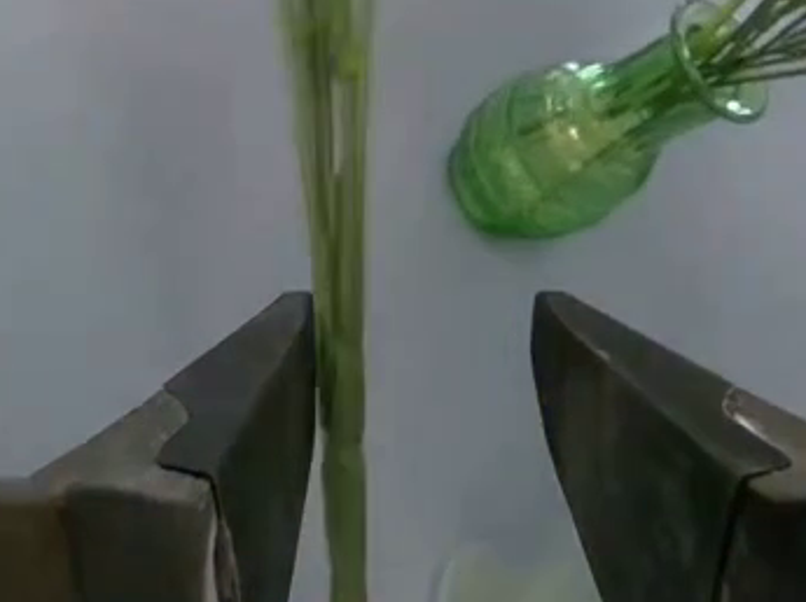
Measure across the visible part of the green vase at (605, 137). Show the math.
Actual size ≈ 6.0 cm
Endpoints: (560, 66), (638, 188)
Size in pixels = √((638 − 560)² + (188 − 66)²) = 145 px
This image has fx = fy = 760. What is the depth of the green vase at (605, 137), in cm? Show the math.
Distance from the camera = focal length × actual size ÷ size in pixels = 760 × 6.0 ÷ 145 = 31.4 cm
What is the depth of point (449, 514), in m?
0.30
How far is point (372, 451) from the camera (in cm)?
29.1
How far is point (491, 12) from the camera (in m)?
0.42
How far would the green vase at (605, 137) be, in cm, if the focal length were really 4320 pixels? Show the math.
Distance from the camera = focal length × actual size ÷ size in pixels = 4320 × 6.0 ÷ 145 = 178.8 cm
